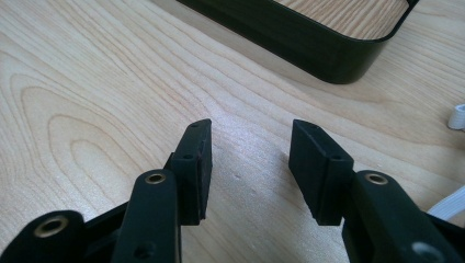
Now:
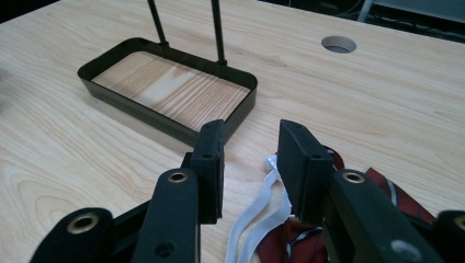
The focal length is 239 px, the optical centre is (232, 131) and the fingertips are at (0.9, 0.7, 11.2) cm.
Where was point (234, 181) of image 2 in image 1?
[391, 138]
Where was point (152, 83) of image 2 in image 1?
out of view
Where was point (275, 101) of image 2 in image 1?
[437, 20]
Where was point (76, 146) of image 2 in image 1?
[113, 45]
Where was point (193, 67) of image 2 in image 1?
out of view
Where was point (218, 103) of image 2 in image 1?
[349, 8]
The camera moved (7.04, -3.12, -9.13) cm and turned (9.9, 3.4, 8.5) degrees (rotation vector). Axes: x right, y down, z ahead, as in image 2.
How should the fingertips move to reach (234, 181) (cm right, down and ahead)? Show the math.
Same point in image 1: (391, 138)
Lens distortion: small
Corrected for the turn = (391, 138) rotated by (-9.9, -3.4, -8.5) degrees = (375, 157)
Parallax in x = 375 - 234 = 141 px
Pixels from centre = 375 - 232 = 143 px
Depth = (focal length · move right - pixels from centre · move ahead) / parallax = (239 · 7.04 - 143 · (-9.13)) / 141 = (1682.56 - (-1305.59)) / 141 = 2988.15 / 141 = 21.2 cm
Right of the camera = (x - centre x) · depth / focal length = (234 - 232) · 21.2 / 239 = 0.2 cm
Down from the camera = (y - centre y) · depth / focal length = (181 - 131) · 21.2 / 239 = 4.4 cm
From the fingertips = (right, down, depth) - fingertips = (0.2, 4.4, 21.2) - (0.9, 0.7, 11.2) = (-0.7, 3.7, 10.0) cm
Between the fingers? no
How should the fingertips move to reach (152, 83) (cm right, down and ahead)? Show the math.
Same point in image 1: out of view, so can't triangulate
Estimated depth ≈ 28.9 cm
Right of the camera = (x - centre x) · depth / focal length = (152 - 232) · 28.9 / 239 = -9.7 cm
Down from the camera = (y - centre y) · depth / focal length = (83 - 131) · 28.9 / 239 = -5.8 cm
From the fingertips = (right, down, depth) - fingertips = (-9.7, -5.8, 28.9) - (0.9, 0.7, 11.2) = (-10.6, -6.5, 17.7) cm
Between the fingers? no
